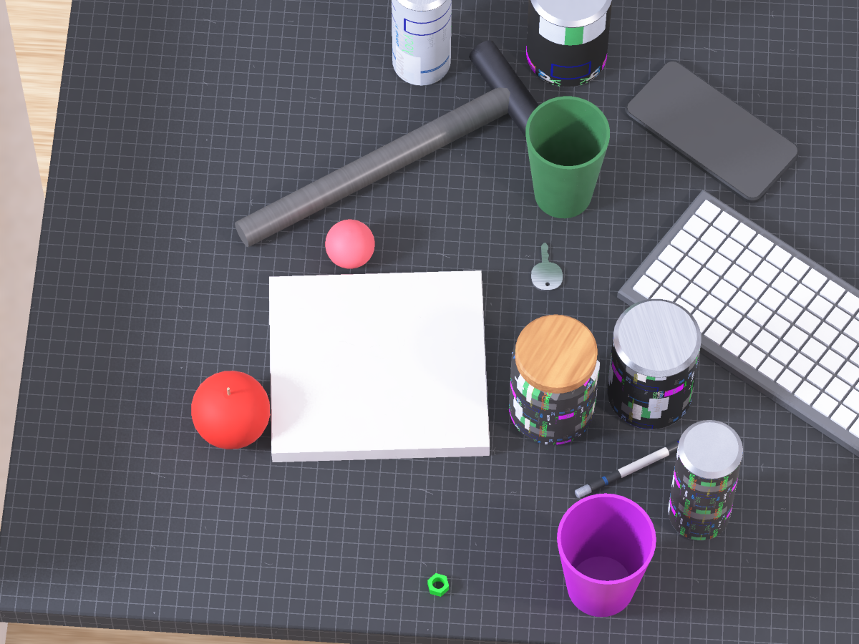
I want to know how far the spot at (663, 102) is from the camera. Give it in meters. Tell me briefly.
Estimated at 3.06 m.
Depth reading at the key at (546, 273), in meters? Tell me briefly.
Roughly 2.99 m.
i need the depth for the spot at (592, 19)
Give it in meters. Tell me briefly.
The depth is 2.99 m.
